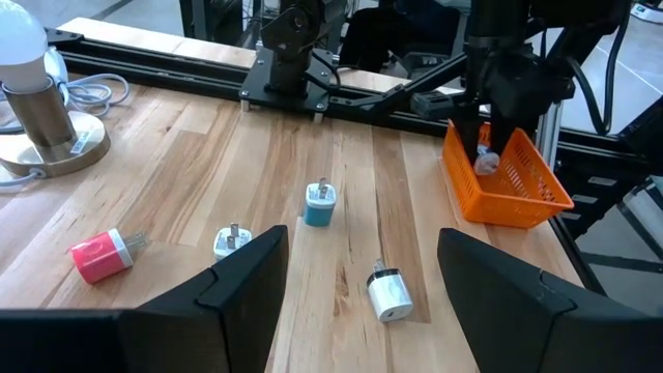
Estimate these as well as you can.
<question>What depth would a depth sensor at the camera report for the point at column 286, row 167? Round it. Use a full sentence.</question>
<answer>Along the camera's viewing axis, the point at column 286, row 167 is 0.41 m out.</answer>
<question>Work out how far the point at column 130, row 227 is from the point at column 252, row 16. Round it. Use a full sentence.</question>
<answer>A string stretched from the point at column 130, row 227 to the point at column 252, row 16 would measure 2.27 m.</answer>
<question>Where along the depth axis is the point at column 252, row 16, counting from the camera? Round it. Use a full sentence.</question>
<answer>Along the camera's viewing axis, the point at column 252, row 16 is 2.22 m out.</answer>
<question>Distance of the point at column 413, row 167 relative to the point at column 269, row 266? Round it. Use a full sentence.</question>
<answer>The distance from the point at column 269, row 266 to the point at column 413, row 167 is 0.40 m.</answer>
